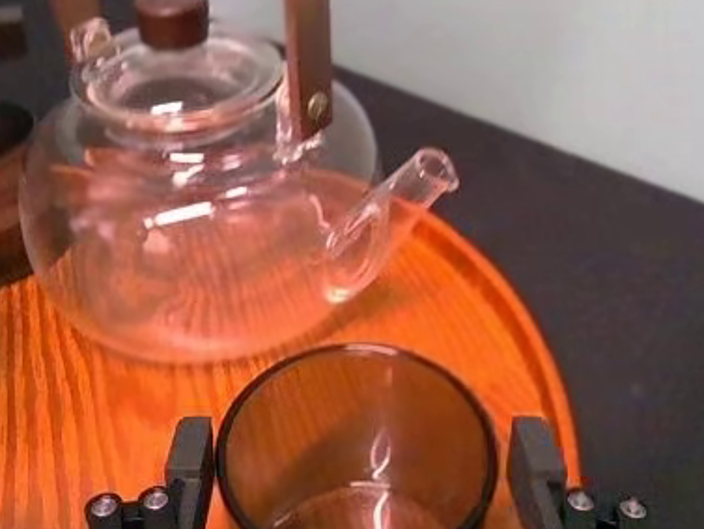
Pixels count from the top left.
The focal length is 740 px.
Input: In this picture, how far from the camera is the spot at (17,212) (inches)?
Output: Approximately 11.9 inches.
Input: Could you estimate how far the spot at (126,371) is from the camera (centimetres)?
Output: Approximately 28.1 centimetres.
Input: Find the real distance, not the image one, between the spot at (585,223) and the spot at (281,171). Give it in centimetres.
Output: Approximately 17.3 centimetres.
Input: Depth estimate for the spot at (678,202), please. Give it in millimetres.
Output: Approximately 370 millimetres.
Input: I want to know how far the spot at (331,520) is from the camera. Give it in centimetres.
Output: Approximately 20.6 centimetres.
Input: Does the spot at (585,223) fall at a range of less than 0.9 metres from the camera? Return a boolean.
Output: True
